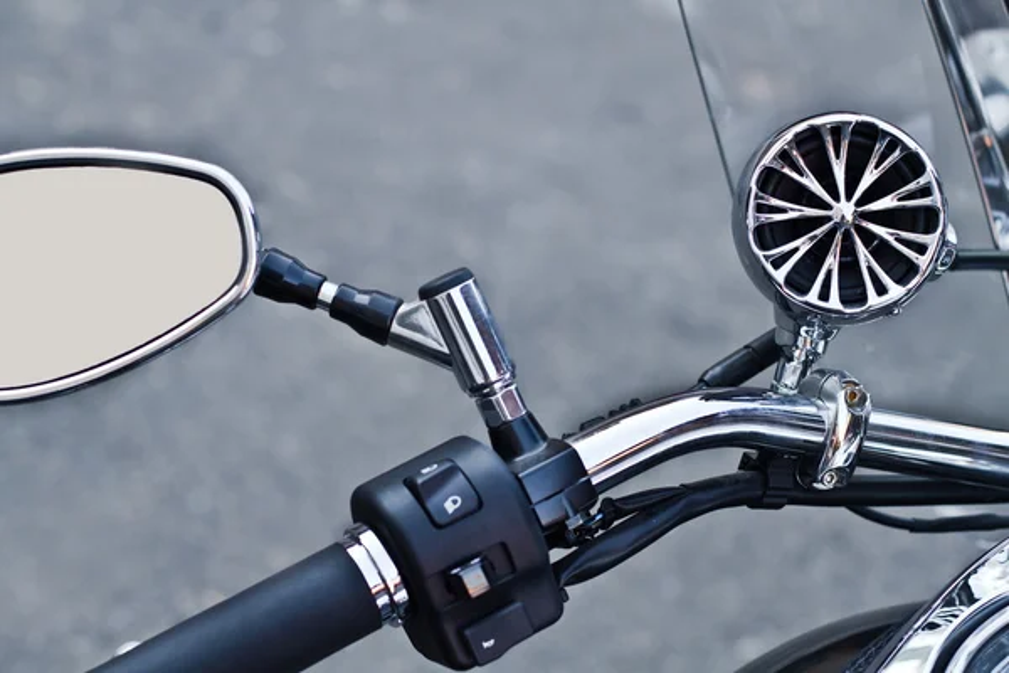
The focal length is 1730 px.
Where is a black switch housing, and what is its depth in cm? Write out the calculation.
Position in the image: (458, 547)
Endpoints: (414, 460), (510, 646)
Span in pixels = √((510 - 414)² + (646 - 460)²) = 209 px
Real span ≈ 7.4 cm
Distance = focal length · real span / span in pixels = 1730 · 7.4 / 209 = 61.3 cm
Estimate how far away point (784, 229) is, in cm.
70.2
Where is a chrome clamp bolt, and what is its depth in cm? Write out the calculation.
Position in the image: (839, 424)
Endpoints: (838, 372), (839, 487)
Span in pixels = √((839 - 838)² + (487 - 372)²) = 115 px
Real span ≈ 4.5 cm
Distance = focal length · real span / span in pixels = 1730 · 4.5 / 115 = 67.7 cm
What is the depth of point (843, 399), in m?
0.676
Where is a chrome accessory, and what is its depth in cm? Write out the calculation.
Position in the image: (841, 219)
Endpoints: (735, 239), (944, 199)
Span in pixels = √((944 - 735)² + (239 - 199)²) = 213 px
Real span ≈ 8.5 cm
Distance = focal length · real span / span in pixels = 1730 · 8.5 / 213 = 69.0 cm
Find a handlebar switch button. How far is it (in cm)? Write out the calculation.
Position in the image: (444, 493)
Endpoints: (419, 471), (470, 514)
Span in pixels = √((470 - 419)² + (514 - 471)²) = 67 px
Real span ≈ 2.3 cm
Distance = focal length · real span / span in pixels = 1730 · 2.3 / 67 = 59.4 cm
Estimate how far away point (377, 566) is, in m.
0.601
